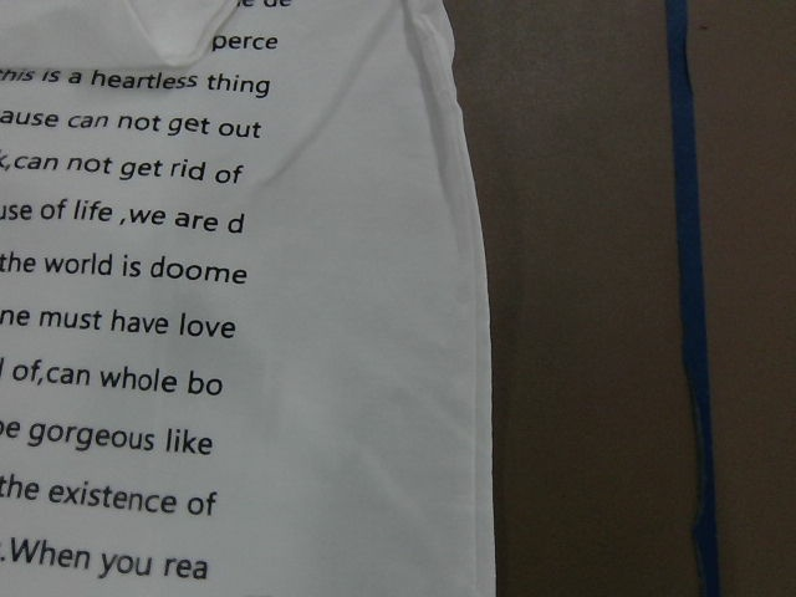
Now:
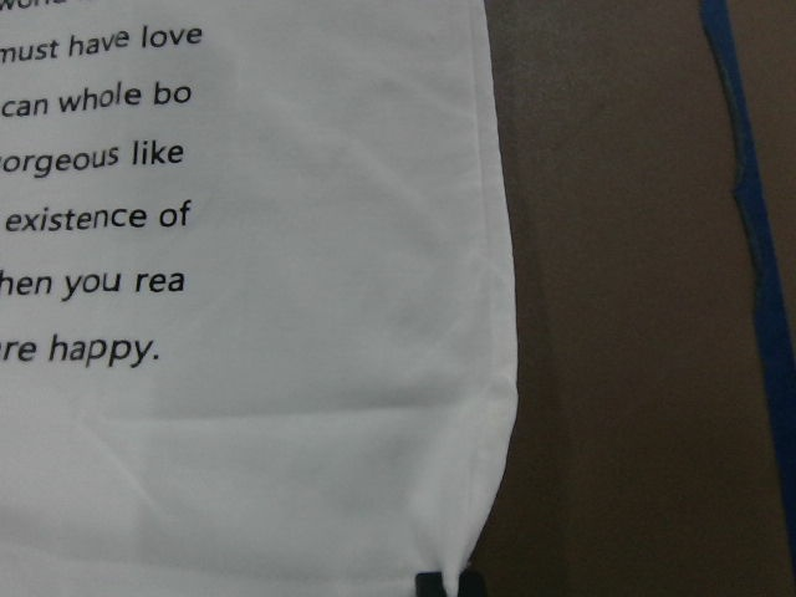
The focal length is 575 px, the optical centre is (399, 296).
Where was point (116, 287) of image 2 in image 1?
[147, 572]
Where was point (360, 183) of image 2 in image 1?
[367, 492]
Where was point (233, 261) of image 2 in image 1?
[250, 556]
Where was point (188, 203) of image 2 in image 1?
[214, 495]
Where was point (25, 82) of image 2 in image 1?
[73, 352]
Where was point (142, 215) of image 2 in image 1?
[172, 502]
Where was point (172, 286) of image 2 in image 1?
[196, 574]
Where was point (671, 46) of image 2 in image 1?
[653, 382]
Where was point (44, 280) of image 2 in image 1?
[84, 554]
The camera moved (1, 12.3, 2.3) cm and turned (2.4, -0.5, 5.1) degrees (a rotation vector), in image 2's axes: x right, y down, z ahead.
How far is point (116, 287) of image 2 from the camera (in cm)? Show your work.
In image 1: (147, 572)
Lens distortion: small
Corrected for the turn = (147, 572) rotated by (-2.4, 0.5, -5.1) degrees = (174, 623)
Disparity in y = 623 - 287 = 336 px
Pixels from centre = 623 - 296 = 327 px
Depth = (focal length × move down - pixels from centre × move ahead) / disparity = (575 × 12.3 - 327 × 2.3) / 336 = (7072.5 - 752.1) / 336 = 6320.4 / 336 = 18.8 cm
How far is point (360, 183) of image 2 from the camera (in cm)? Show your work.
In image 1: (367, 492)
Lens distortion: small
Corrected for the turn = (367, 492) rotated by (-2.4, 0.5, -5.1) degrees = (390, 521)
Disparity in y = 521 - 183 = 338 px
Pixels from centre = 521 - 296 = 225 px
Depth = (focal length × move down - pixels from centre × move ahead) / disparity = (575 × 12.3 - 225 × 2.3) / 338 = (7072.5 - 517.5) / 338 = 6555 / 338 = 19.4 cm
